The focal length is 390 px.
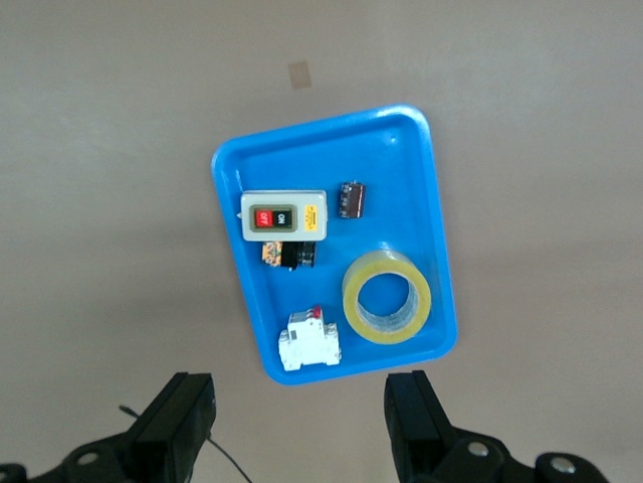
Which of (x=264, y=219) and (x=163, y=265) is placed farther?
(x=163, y=265)

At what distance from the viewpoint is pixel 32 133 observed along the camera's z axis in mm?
478

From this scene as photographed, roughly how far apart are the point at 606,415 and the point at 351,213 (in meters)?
0.495

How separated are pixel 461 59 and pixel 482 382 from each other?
0.437m

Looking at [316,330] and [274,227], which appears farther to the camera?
[316,330]

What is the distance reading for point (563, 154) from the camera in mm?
486

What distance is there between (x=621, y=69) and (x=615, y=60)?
0.013 metres

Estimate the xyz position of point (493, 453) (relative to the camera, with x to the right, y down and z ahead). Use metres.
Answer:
(0.050, 0.061, 0.113)

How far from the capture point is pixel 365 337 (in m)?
0.490

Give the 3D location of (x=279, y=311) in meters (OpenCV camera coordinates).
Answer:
(-0.061, 0.089, 0.533)

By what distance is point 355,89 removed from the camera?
18.38 inches

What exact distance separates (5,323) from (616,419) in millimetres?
895

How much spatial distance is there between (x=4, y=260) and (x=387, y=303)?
51.8 centimetres

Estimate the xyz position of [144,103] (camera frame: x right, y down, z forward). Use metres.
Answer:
(-0.219, -0.173, 0.470)

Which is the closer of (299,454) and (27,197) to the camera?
(27,197)

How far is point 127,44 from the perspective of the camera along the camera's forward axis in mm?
455

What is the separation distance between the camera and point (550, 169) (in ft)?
1.608

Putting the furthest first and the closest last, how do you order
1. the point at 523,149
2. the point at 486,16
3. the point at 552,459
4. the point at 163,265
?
the point at 163,265 → the point at 523,149 → the point at 486,16 → the point at 552,459

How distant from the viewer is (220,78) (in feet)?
1.522

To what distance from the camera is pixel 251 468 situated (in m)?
0.596

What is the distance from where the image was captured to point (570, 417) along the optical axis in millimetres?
577

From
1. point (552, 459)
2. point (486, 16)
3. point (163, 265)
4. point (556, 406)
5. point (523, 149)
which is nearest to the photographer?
point (552, 459)

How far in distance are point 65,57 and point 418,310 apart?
1.709ft
